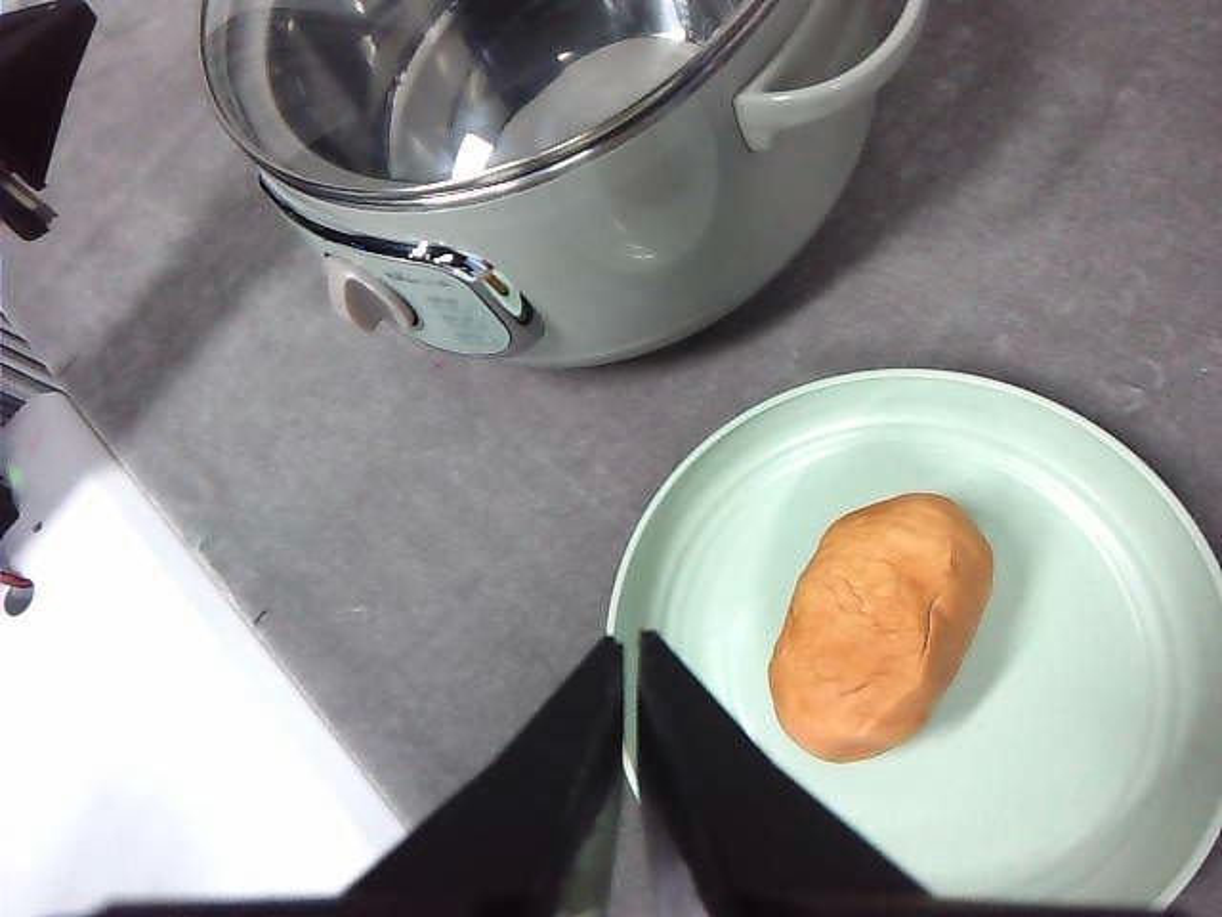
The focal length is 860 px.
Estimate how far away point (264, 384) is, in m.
0.445
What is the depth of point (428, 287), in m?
0.304
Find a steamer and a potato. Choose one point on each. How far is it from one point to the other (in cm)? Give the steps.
Steamer: pixel (556, 230), depth ≈ 27.7 cm
Potato: pixel (879, 623), depth ≈ 26.1 cm
Difference across the image ≈ 15.8 cm
Depth difference = 27.7 - 26.1 = 1.6 cm
Distance = √(difference across the image² + depth difference²) = √(15.8² + 1.6²) = 15.9 cm
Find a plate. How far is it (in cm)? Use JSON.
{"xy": [1089, 726], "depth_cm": 27.8}
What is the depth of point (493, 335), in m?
0.323
